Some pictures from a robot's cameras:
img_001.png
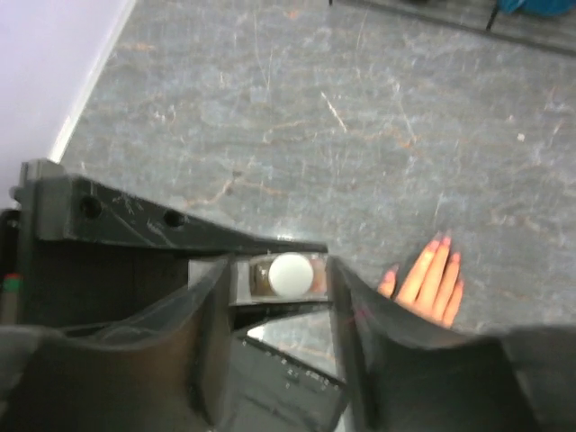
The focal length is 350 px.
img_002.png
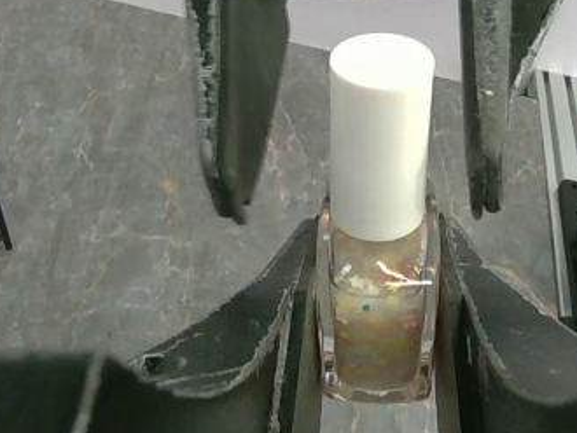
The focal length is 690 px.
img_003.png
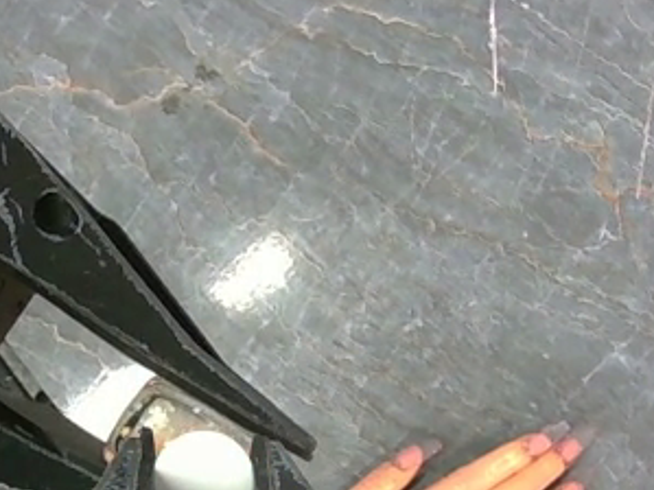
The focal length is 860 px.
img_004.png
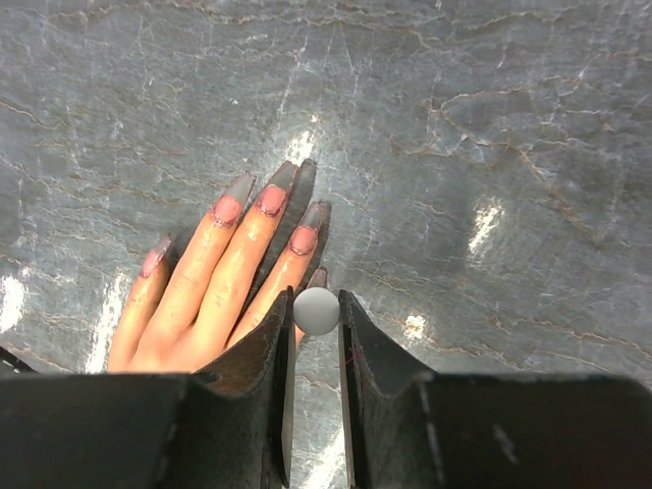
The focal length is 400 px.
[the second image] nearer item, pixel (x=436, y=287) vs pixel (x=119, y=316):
pixel (x=436, y=287)
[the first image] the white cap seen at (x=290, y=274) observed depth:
12.3 centimeters
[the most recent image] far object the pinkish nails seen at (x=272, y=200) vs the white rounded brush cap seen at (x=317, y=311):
the pinkish nails
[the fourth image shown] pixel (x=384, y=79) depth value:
15.9 centimeters
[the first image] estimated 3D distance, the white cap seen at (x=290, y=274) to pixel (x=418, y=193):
35.4 centimeters
